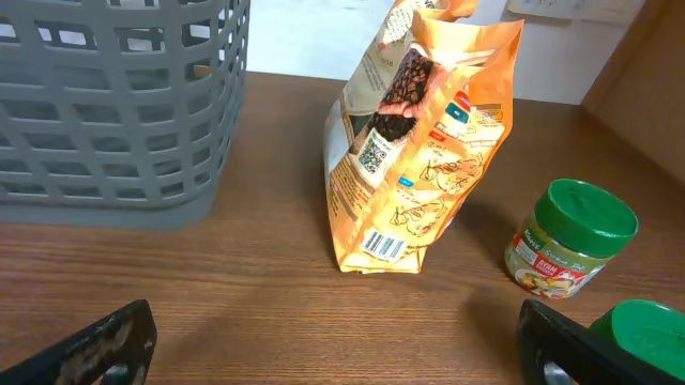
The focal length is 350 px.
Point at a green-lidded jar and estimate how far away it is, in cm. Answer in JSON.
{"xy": [579, 228], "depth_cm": 24.9}
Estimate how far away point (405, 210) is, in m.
0.252
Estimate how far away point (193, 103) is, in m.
0.232
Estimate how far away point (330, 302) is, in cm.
26.8
